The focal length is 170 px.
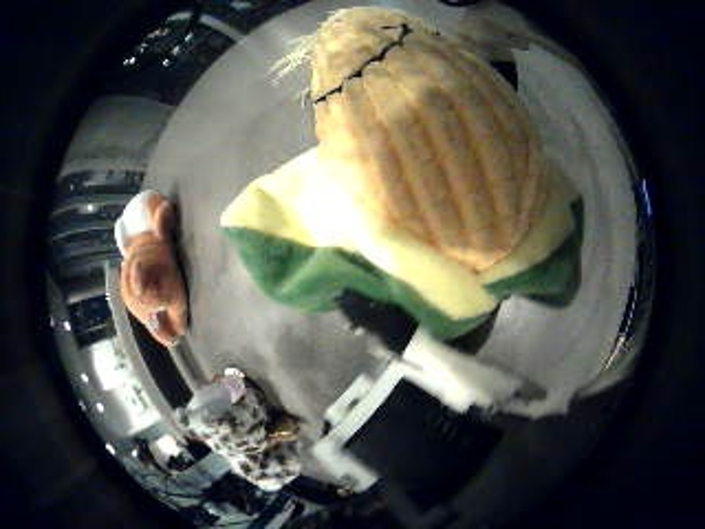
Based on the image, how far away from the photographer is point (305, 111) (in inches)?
3.38

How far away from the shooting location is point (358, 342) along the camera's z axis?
0.298 ft

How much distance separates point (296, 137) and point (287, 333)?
133mm

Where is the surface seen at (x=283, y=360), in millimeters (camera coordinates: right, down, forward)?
(-52, 78, 112)

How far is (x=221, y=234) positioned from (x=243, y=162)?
6.4 centimetres

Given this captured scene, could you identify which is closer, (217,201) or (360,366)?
(360,366)

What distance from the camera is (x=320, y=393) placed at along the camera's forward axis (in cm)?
10.5

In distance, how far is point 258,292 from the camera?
11.0cm

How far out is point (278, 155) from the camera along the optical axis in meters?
0.095

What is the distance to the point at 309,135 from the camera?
0.285ft

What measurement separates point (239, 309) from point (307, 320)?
2.76 inches

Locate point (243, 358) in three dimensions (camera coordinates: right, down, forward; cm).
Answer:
(-10.4, 9.6, 13.0)

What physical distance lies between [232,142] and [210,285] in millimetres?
138

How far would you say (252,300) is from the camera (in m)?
0.114

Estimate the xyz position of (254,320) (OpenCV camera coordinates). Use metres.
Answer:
(-0.075, 0.048, 0.116)

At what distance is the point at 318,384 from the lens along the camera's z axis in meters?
0.104

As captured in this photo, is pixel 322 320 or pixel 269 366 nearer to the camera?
pixel 322 320

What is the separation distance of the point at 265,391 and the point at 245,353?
4.5 cm

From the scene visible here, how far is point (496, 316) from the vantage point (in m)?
0.066

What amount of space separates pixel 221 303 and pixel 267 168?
0.126 meters
